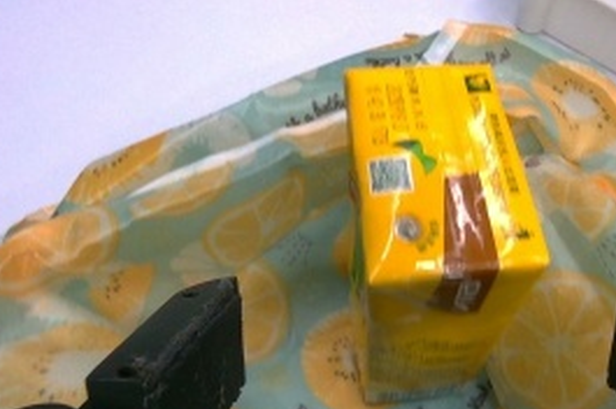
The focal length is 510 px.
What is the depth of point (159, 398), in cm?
6.5
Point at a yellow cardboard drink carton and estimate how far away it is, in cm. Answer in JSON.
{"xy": [449, 249], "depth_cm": 10.8}
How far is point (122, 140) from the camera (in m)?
0.251
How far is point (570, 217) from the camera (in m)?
0.174
